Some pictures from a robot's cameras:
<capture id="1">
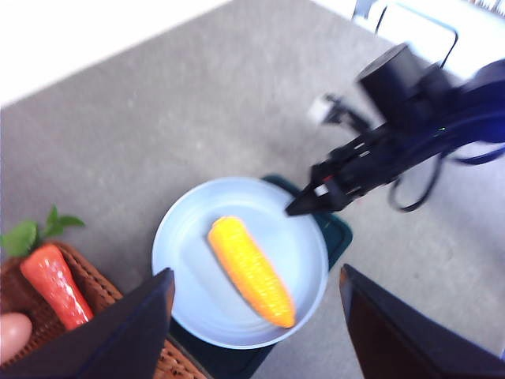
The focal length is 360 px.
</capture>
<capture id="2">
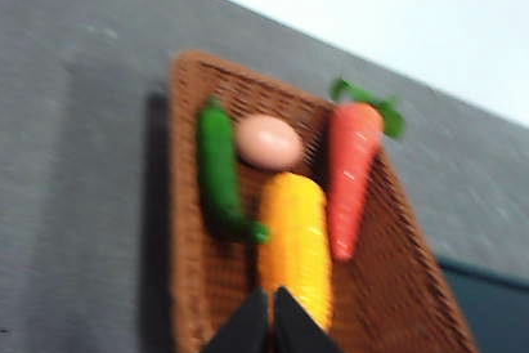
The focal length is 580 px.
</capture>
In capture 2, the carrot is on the right.
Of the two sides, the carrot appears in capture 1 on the left.
